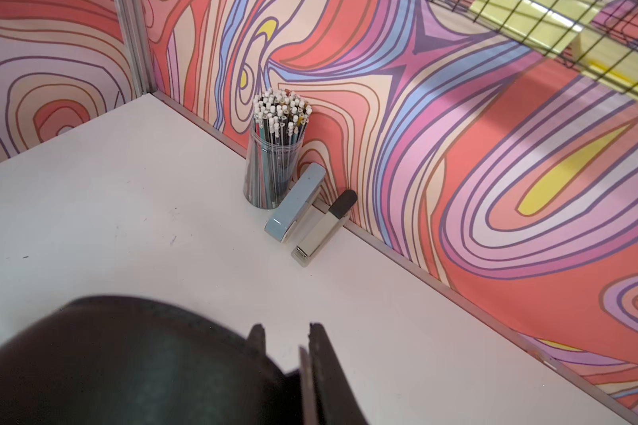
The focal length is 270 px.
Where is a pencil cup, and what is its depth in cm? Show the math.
Position in the image: (272, 159)
Opposite edges: (246, 166), (292, 175)
Span in pixels = √((292 − 246)² + (175 − 166)²) = 47 px
Actual span ≈ 7.7 cm
Depth = focal length × actual span ÷ span in pixels = 270 × 7.7 ÷ 47 = 44.2 cm
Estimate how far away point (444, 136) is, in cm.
38.0
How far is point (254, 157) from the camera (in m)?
0.43
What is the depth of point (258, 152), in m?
0.41
